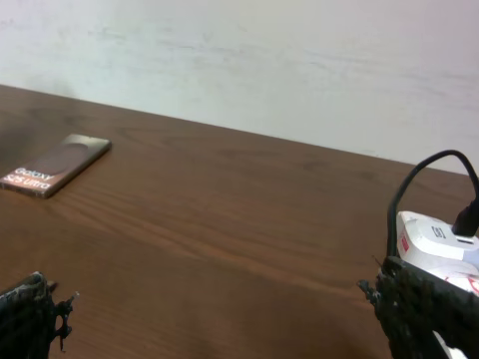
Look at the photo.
Ignoring sideways offset, the black plug at pixel <470, 217> is ahead of the fingertips along the gripper's axis by one hundred eighty millimetres.
I need to move sideways to line up with the black plug at pixel <470, 217>, and the move is two hundred forty-one millimetres right.
